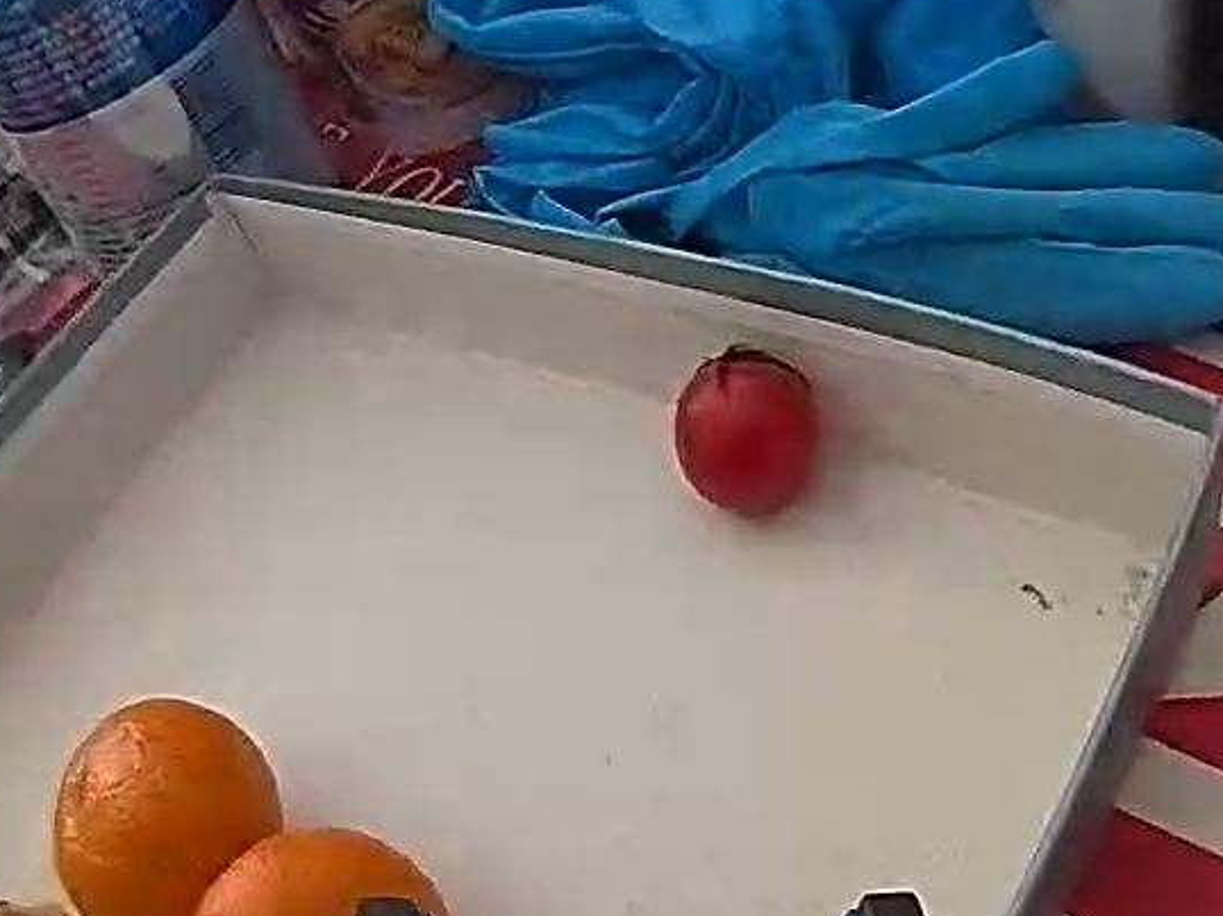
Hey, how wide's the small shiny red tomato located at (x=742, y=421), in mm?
23mm.

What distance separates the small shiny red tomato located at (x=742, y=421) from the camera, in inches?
8.3in.

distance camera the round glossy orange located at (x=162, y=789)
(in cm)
18.3cm.

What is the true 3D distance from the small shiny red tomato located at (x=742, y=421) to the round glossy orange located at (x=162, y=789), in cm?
10.0cm.

